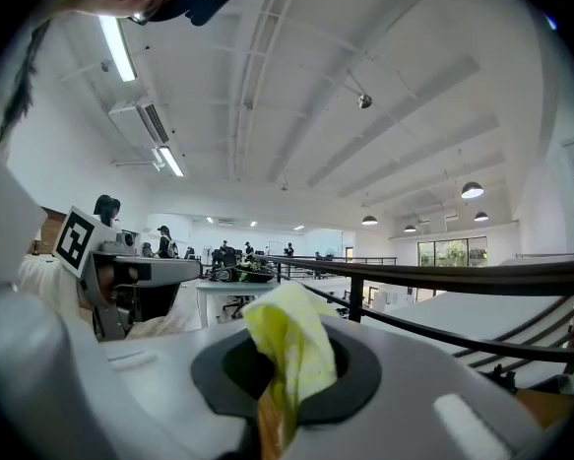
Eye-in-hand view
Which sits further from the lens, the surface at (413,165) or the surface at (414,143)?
The surface at (413,165).
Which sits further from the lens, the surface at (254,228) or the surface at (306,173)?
The surface at (254,228).
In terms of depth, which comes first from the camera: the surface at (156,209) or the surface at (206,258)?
The surface at (156,209).
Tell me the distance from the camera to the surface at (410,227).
5.46 metres.
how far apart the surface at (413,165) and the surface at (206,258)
8.03 metres.
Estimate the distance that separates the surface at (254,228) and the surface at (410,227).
6.69 metres.
